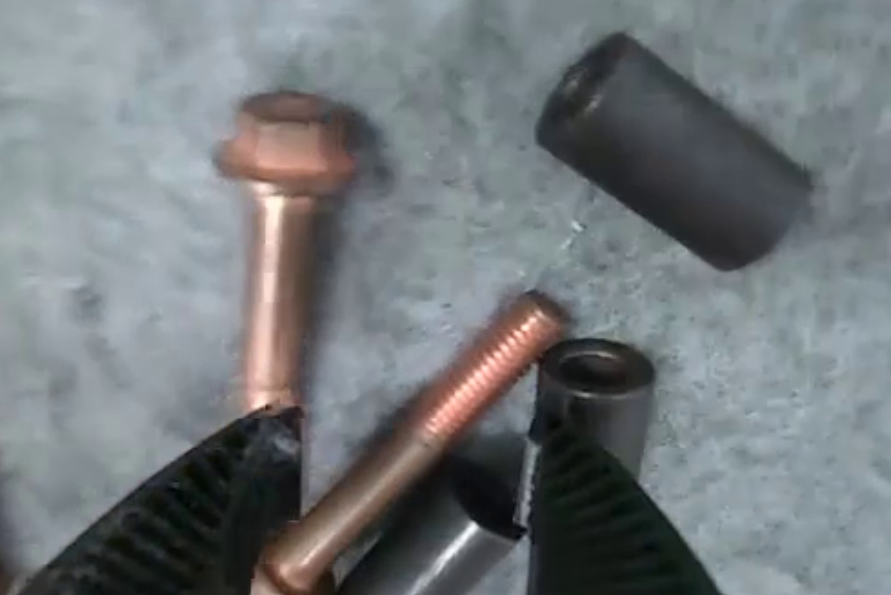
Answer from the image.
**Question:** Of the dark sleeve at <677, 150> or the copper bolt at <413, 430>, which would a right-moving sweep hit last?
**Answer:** the dark sleeve

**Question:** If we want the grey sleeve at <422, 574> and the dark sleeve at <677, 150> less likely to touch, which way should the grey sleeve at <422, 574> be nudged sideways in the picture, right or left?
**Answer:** left

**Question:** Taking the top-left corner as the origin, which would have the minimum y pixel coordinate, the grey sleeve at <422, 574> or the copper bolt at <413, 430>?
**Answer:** the copper bolt

